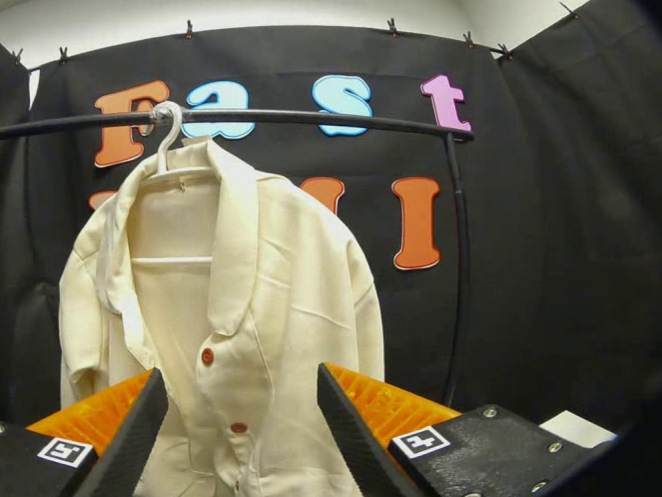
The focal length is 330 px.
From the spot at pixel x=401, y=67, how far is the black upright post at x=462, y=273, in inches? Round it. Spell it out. Forty inches
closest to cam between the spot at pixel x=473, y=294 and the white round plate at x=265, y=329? No white round plate in this image
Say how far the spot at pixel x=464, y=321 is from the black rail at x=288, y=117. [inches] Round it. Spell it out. Eighteen inches
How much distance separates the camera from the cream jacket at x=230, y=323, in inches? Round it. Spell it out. Ten inches
